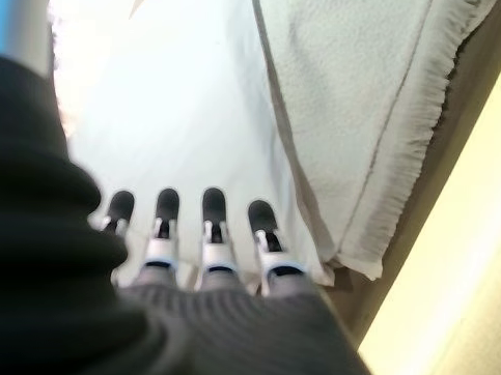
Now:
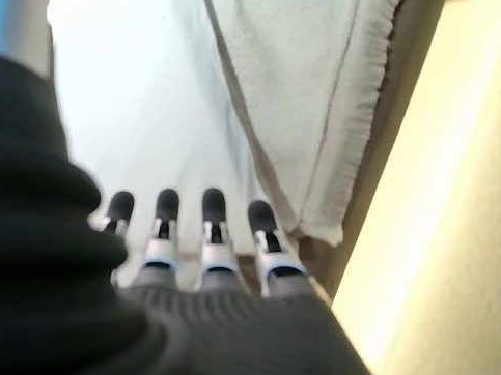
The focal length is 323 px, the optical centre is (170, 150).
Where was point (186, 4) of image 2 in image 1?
[240, 29]
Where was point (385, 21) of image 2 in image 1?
[446, 60]
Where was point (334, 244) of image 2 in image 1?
[372, 279]
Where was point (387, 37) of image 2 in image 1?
[447, 76]
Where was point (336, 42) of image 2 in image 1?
[391, 77]
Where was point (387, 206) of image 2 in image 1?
[433, 247]
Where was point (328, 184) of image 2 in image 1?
[370, 219]
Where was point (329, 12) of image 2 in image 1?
[386, 47]
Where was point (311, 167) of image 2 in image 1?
[354, 199]
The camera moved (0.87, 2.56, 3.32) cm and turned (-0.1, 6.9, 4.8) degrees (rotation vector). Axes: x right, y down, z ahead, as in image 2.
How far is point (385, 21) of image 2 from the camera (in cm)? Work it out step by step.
In image 1: (446, 60)
Lens distortion: too large to triangulate
Estimated depth: about 46.2 cm
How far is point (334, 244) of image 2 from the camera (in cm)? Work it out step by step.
In image 1: (372, 279)
Lens distortion: too large to triangulate
Estimated depth: about 46.3 cm
